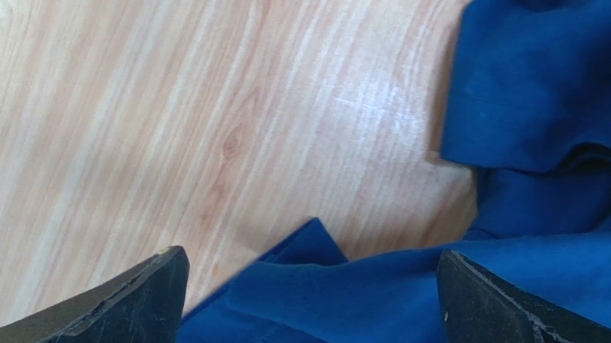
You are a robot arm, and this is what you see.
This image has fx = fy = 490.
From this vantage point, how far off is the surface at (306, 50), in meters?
0.189 m
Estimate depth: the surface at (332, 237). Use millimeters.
194 mm
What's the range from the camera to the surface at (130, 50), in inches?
7.1 in
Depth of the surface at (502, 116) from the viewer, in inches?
7.2 in
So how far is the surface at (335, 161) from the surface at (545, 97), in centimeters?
8.2 cm
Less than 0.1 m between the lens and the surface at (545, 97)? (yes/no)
no
